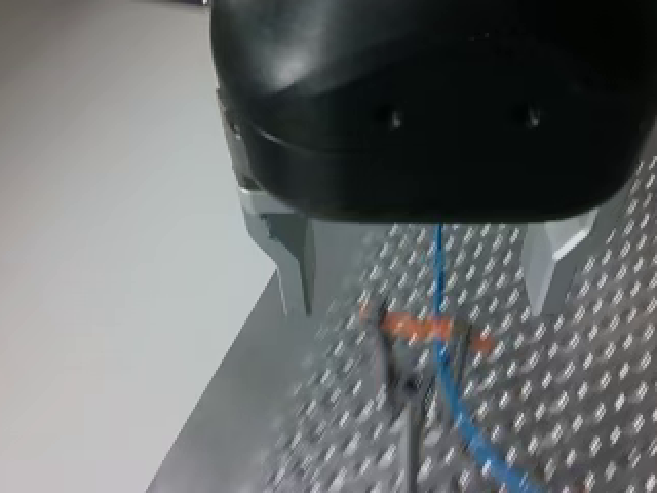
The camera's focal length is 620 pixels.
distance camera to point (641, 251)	40 centimeters
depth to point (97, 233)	48 centimeters
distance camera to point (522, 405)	34 centimeters
